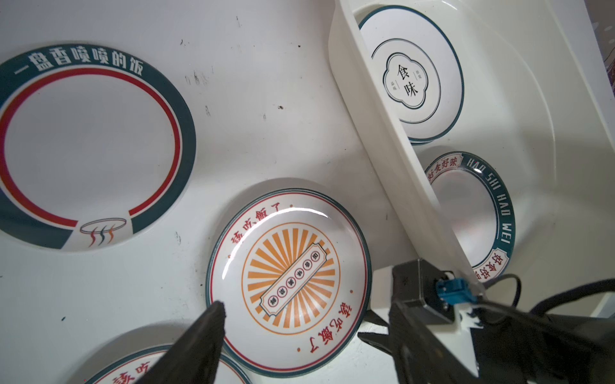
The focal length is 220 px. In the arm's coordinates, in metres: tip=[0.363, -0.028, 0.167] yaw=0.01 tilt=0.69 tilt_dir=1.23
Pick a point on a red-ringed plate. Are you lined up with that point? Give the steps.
Red-ringed plate: at (93, 146)
Spot straight below the gripper: (266, 260)
Error right in the picture ≈ -0.169 m
Error up in the picture ≈ 0.107 m
Picture right, in the arm's axes = (cos(yaw), sin(yaw)) = (cos(0.01), sin(0.01)) = (1.000, 0.010)
Picture up, in the arm's axes = (-sin(yaw), cos(yaw)) = (-0.010, 1.000)
Move = error right × picture right + error up × picture up = -0.169 × (1.000, 0.010) + 0.107 × (-0.010, 1.000) = (-0.170, 0.105) m
New position = tip + move = (0.363, -0.028) + (-0.170, 0.105) = (0.193, 0.077) m
Length of the move = √((-0.170)² + 0.105²) = 0.200 m
Lined up (within 0.02 m)? 0.200 ≥ 0.02, so no
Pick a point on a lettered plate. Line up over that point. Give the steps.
Lettered plate: at (466, 213)
Spot straight below the gripper: (266, 260)
Error right in the picture ≈ 0.285 m
Error up in the picture ≈ 0.052 m
Picture right, in the arm's axes = (cos(yaw), sin(yaw)) = (cos(0.01), sin(0.01)) = (1.000, 0.010)
Picture up, in the arm's axes = (-sin(yaw), cos(yaw)) = (-0.010, 1.000)
Move = error right × picture right + error up × picture up = 0.285 × (1.000, 0.010) + 0.052 × (-0.010, 1.000) = (0.284, 0.055) m
New position = tip + move = (0.363, -0.028) + (0.284, 0.055) = (0.647, 0.027) m
Length of the move = √(0.284² + 0.055²) = 0.289 m
Lined up to begin with (within 0.02 m)? 0.289 ≥ 0.02, so no
